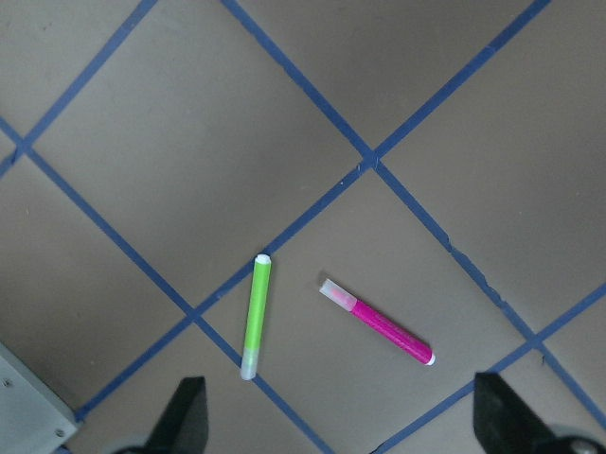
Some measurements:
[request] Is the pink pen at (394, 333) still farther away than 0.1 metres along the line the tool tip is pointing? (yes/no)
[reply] yes
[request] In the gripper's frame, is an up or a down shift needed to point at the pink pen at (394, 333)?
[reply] down
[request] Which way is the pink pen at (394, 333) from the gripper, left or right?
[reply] right
